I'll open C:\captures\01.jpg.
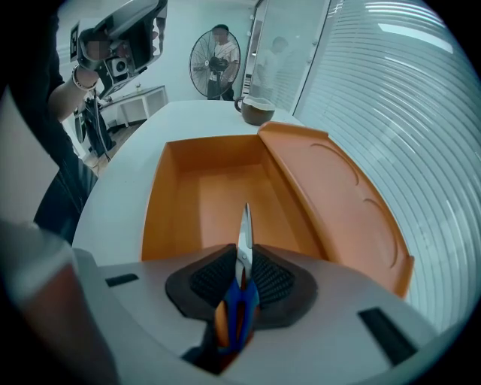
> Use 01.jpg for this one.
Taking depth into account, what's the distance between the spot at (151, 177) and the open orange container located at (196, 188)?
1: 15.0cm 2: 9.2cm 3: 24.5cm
2
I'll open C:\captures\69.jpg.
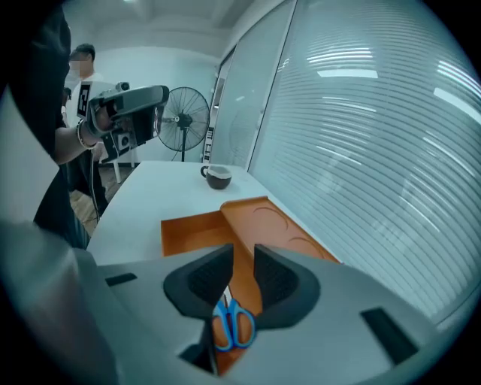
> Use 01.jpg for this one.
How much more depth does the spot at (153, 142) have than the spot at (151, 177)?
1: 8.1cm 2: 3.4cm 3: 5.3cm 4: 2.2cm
3
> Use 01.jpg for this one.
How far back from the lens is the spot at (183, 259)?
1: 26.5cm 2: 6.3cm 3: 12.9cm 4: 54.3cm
2
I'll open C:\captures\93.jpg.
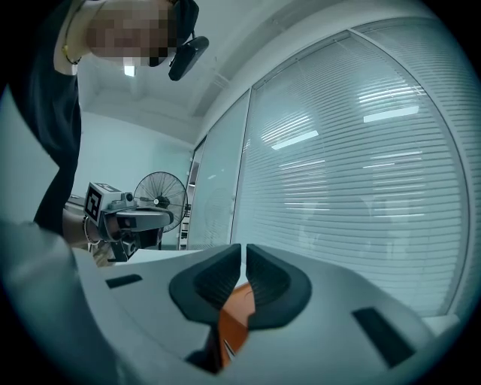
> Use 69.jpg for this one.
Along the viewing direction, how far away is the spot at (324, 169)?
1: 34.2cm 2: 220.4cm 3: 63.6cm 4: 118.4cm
1
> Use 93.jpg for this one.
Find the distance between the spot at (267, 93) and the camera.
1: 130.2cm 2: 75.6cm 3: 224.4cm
2
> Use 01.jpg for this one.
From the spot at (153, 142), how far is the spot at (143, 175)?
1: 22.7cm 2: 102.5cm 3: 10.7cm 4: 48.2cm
3
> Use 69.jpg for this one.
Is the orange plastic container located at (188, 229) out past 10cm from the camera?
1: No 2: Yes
2
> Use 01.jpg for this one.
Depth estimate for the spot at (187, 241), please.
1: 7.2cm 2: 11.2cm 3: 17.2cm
2
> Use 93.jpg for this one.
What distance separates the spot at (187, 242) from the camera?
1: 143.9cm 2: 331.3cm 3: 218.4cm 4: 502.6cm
1
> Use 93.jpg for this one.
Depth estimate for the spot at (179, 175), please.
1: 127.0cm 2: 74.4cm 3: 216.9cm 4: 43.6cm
3
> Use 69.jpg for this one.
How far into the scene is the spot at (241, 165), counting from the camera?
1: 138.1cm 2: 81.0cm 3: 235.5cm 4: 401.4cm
2
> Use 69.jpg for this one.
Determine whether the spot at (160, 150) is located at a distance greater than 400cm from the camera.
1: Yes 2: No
2
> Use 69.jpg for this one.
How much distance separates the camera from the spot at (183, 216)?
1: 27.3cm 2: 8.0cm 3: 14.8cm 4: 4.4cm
1
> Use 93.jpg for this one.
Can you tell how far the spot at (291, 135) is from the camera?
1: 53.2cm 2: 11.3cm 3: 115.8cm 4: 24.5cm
1
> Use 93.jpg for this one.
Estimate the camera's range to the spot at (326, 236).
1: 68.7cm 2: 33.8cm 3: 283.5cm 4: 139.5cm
2
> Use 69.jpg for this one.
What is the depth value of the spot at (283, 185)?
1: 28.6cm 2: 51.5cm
2
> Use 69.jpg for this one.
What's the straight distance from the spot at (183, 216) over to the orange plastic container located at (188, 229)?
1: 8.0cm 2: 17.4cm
1
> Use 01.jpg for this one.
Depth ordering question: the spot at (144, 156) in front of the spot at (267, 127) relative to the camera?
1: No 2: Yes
1
